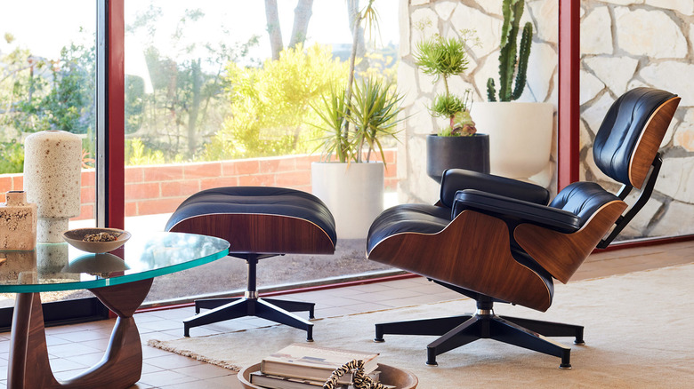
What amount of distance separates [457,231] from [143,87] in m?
1.59

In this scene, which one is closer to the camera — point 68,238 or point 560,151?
point 68,238

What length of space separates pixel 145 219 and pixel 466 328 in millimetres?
1468

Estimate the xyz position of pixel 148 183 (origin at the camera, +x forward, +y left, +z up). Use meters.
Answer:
(3.37, 0.83, 0.05)

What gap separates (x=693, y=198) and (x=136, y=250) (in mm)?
4267

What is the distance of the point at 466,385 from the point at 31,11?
212 cm

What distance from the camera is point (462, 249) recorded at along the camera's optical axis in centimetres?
239

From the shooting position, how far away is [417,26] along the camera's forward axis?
13.1 ft

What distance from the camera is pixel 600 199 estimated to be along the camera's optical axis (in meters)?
2.46

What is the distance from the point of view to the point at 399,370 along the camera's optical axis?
1.66 meters

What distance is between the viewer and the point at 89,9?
3.21 metres

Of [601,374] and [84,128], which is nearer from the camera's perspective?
[601,374]

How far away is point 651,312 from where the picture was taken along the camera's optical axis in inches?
130

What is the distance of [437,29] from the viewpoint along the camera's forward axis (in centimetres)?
411

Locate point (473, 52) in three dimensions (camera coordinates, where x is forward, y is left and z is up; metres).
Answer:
(4.34, -0.68, 0.76)

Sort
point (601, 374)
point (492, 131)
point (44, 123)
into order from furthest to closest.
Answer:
point (492, 131) → point (44, 123) → point (601, 374)

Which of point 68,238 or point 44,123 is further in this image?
point 44,123

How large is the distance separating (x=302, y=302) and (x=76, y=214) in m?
1.12

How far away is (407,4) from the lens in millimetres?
3932

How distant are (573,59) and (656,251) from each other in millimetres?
1282

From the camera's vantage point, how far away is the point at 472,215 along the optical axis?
2.36 metres

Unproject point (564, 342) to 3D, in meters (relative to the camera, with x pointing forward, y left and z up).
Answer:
(2.85, -0.76, -0.52)

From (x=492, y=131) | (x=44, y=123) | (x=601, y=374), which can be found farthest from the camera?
(x=492, y=131)
